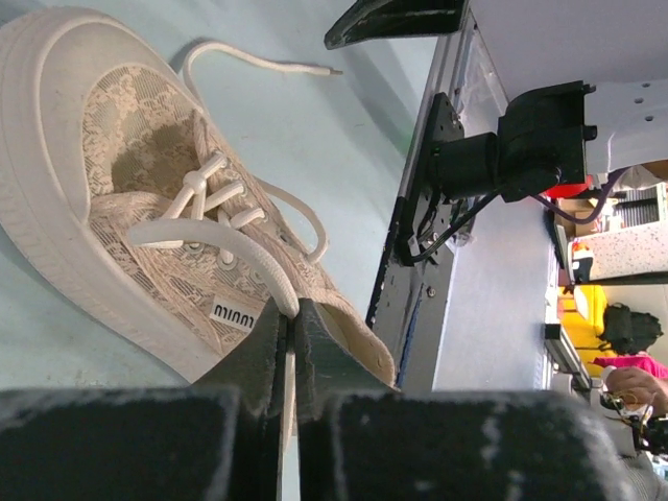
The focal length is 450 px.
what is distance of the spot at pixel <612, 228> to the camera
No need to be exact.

3.83 m

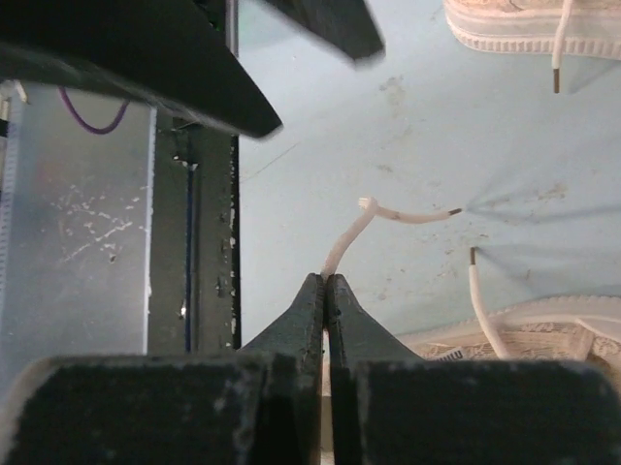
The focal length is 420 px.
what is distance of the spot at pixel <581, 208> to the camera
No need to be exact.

0.25 m

